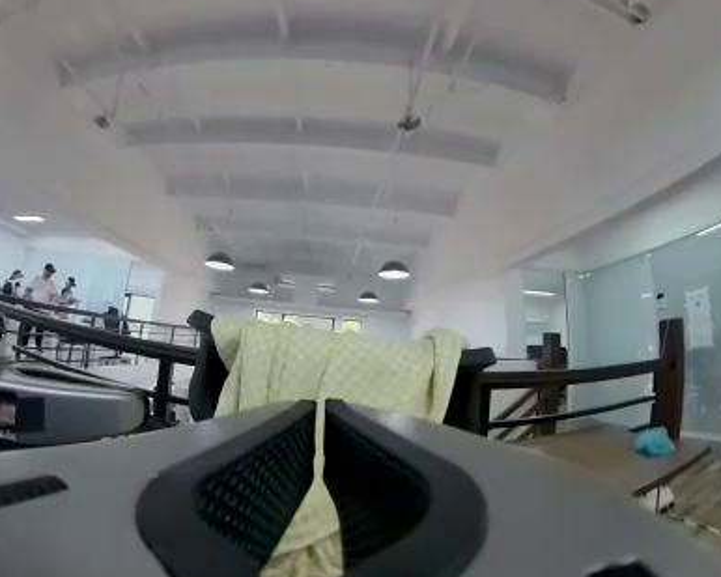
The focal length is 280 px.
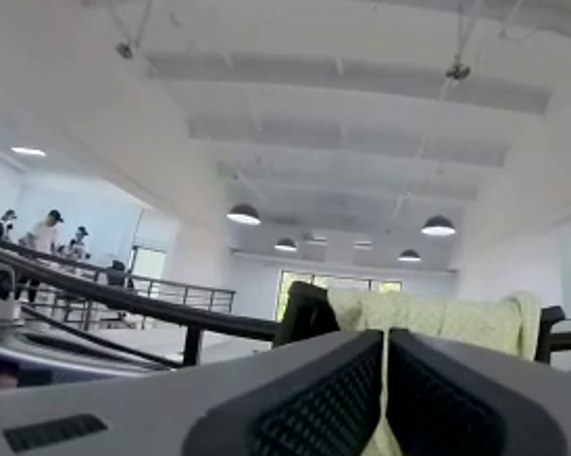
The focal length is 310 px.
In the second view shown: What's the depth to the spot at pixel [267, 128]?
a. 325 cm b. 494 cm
b
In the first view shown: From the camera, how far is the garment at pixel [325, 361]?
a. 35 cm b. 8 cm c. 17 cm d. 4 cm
c
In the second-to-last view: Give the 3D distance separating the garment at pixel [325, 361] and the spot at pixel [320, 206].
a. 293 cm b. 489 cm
b
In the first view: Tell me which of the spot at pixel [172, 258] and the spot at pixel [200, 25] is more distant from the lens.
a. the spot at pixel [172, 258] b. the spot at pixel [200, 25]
a
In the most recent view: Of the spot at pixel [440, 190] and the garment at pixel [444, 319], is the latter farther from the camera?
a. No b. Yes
a
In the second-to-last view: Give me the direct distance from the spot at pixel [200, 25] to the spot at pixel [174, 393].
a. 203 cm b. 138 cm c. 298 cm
c
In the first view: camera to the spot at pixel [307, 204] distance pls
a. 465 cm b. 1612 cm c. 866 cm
a
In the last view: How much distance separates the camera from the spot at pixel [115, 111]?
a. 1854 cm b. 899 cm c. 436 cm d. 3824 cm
c
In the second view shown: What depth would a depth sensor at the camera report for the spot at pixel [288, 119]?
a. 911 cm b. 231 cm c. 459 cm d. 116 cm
c
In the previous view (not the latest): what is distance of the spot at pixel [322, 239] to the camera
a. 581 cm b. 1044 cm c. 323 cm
a
